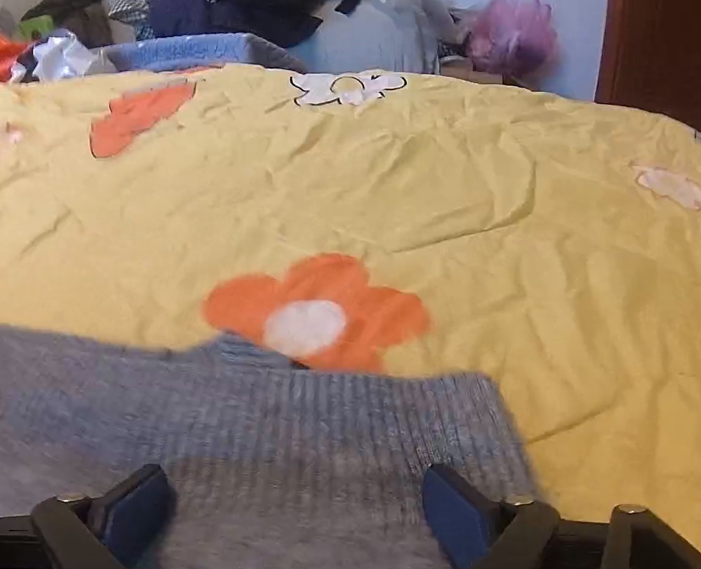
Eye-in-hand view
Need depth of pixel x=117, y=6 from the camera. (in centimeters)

134.5 centimeters

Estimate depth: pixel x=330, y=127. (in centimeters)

37.4 centimeters

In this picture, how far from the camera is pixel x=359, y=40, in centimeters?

150.6 centimeters

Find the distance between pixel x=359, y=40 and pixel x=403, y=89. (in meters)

1.215 meters

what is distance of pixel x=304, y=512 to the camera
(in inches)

4.7 inches

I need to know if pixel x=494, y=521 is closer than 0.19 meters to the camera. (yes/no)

yes

